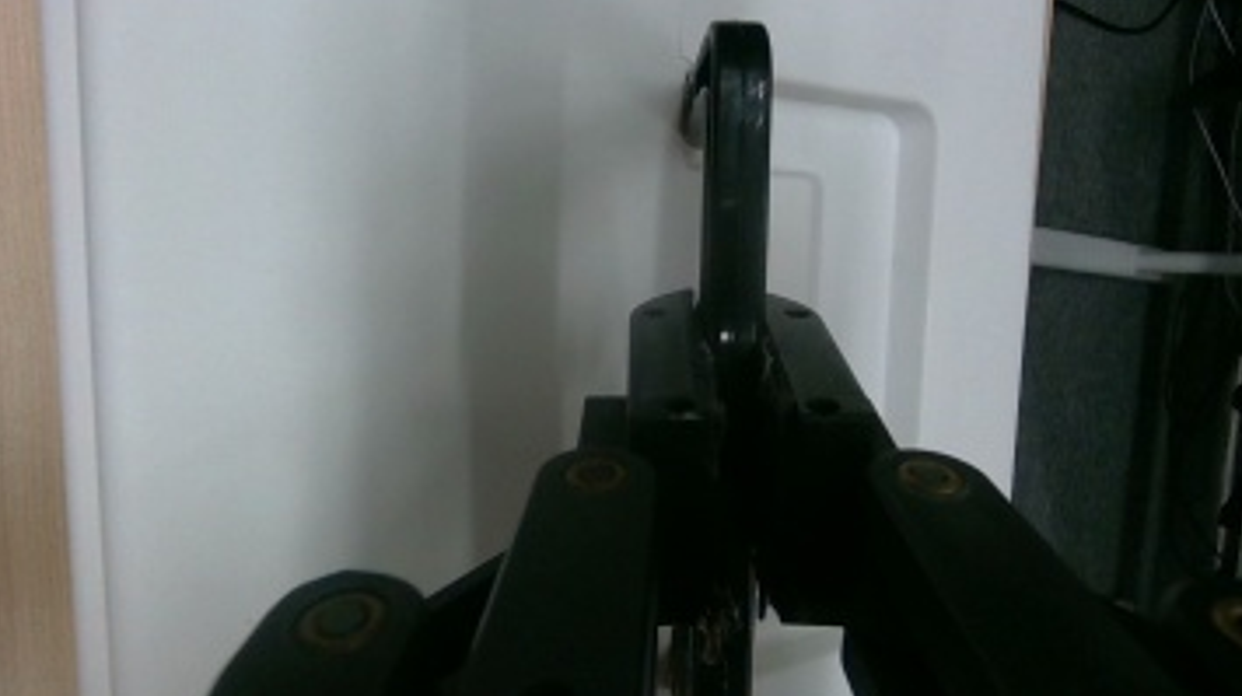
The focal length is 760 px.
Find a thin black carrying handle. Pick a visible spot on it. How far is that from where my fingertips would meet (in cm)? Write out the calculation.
Where the fingertips would meet: pixel (702, 368), depth ≈ 11.2 cm
Thin black carrying handle: pixel (732, 64), depth ≈ 8.8 cm
Forward = object depth − fingertip depth = 8.8 − 11.2 = -2.4 cm
Right of the fingertips ≈ 0.2 cm
Down from the fingertips ≈ -3.7 cm
Distance = √(forward² + right² + down²) = √((-2.4)² + 0.2² + (-3.7)²) = 4.4 cm
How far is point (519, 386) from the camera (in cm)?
17.4
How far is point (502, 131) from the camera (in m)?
0.17
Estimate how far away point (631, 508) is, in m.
0.07
